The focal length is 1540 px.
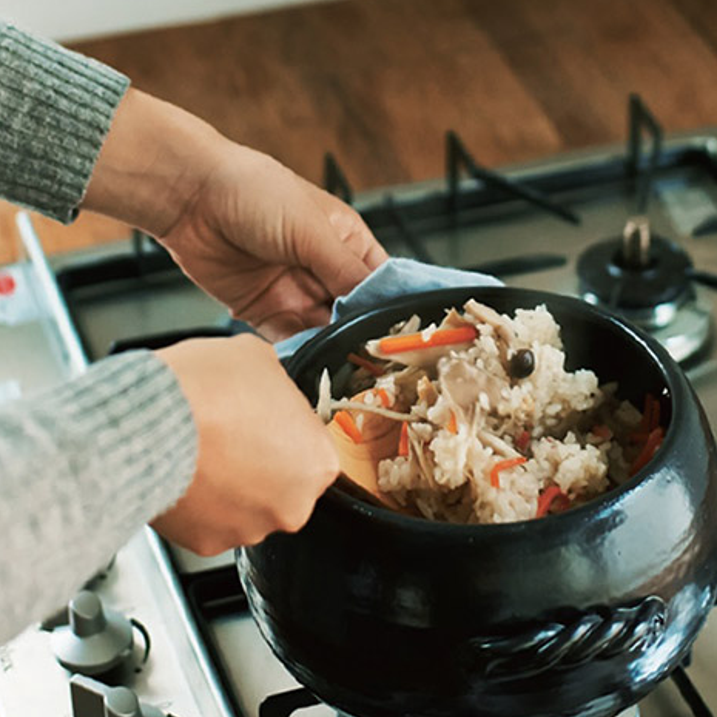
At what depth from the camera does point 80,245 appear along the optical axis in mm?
1359

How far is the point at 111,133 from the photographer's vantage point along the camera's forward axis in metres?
0.94

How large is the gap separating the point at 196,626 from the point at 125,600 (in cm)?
7

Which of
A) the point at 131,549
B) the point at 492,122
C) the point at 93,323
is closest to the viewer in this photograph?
the point at 131,549

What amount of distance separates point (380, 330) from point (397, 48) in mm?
815

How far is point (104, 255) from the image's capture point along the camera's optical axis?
1235 millimetres

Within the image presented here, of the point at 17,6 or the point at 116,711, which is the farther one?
the point at 17,6

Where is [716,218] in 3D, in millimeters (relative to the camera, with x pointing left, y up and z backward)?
(-286, 112, -1237)

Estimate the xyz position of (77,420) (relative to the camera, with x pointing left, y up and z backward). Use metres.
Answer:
(0.11, -0.02, -0.62)

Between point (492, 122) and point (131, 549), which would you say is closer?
point (131, 549)

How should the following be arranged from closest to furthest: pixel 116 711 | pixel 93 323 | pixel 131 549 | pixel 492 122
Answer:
pixel 116 711 < pixel 131 549 < pixel 93 323 < pixel 492 122

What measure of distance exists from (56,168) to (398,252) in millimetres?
379

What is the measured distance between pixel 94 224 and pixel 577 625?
83 centimetres

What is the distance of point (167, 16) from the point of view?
165cm

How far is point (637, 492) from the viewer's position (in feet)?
2.25

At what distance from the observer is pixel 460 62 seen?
1560mm

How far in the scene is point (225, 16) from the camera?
65.5 inches

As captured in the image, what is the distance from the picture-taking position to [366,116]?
1493 millimetres

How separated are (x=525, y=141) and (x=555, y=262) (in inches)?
10.4

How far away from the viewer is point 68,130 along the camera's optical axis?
0.92 metres

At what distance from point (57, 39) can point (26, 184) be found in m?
0.76

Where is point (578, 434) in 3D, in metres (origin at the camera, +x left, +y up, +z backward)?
(-0.12, -0.04, -0.81)
